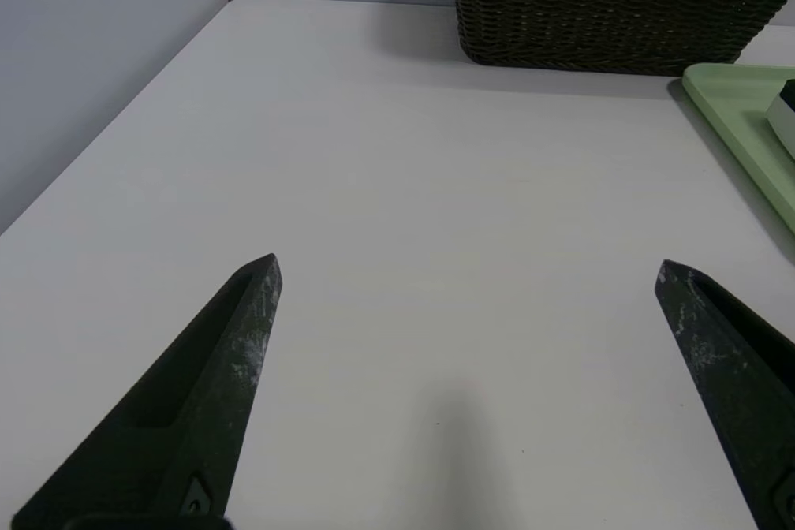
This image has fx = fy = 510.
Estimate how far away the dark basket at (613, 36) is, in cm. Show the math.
Physical size: about 23.4 cm
Edge pixels: (460, 37), (752, 37)
Size in the image = 752 - 460 = 292 px
Distance from the camera = focal length * physical size / size in the image = 510 * 23.4 / 292 = 40.9 cm
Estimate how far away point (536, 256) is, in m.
0.262
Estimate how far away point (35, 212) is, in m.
0.273
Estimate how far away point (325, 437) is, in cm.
18.7
